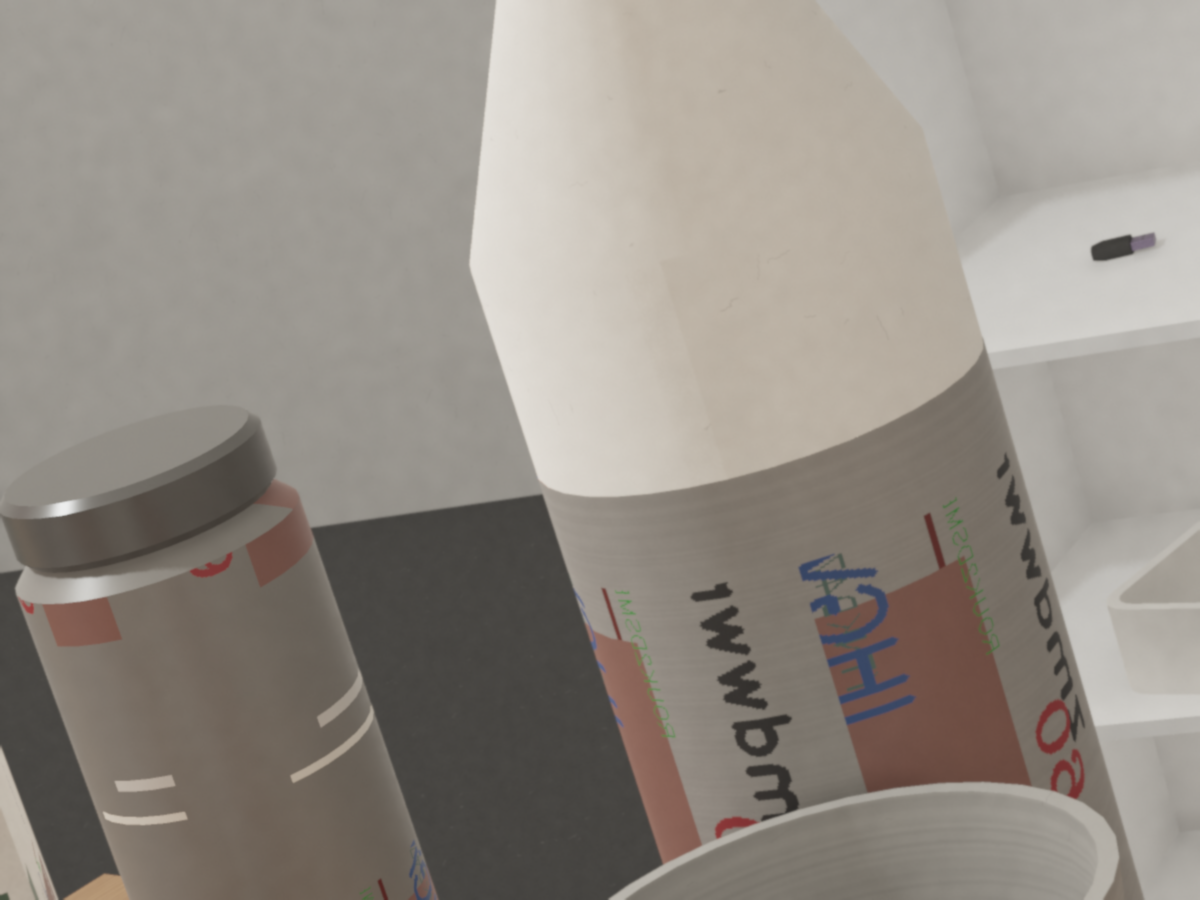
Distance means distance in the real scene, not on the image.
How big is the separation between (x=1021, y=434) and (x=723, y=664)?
5.059 feet

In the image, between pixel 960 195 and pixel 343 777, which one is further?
pixel 960 195

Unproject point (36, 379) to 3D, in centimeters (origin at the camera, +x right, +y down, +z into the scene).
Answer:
(-55.4, -6.9, 359.3)

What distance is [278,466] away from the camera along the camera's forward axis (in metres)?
3.503

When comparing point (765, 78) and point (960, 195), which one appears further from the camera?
point (960, 195)

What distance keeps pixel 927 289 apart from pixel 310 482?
2.942 metres

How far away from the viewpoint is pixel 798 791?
0.577 metres

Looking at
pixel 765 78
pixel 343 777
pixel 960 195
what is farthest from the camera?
pixel 960 195

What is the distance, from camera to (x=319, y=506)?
350.0cm

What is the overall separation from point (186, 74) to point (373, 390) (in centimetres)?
34.0

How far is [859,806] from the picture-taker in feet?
1.866

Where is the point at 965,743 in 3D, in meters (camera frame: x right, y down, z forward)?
(0.058, 0.046, 0.578)

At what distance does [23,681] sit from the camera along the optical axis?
3314 millimetres

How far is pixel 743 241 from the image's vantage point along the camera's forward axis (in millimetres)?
552

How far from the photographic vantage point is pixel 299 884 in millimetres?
763

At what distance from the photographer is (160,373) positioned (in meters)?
3.523

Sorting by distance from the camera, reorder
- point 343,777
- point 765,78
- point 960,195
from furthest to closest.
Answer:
1. point 960,195
2. point 343,777
3. point 765,78

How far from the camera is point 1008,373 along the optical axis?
6.870ft

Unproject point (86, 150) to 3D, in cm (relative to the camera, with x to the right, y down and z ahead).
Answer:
(-48.6, -28.3, 346.1)

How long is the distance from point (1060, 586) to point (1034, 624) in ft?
4.948

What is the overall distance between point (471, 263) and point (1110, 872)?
14.7cm

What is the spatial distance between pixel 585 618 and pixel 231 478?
0.560 ft
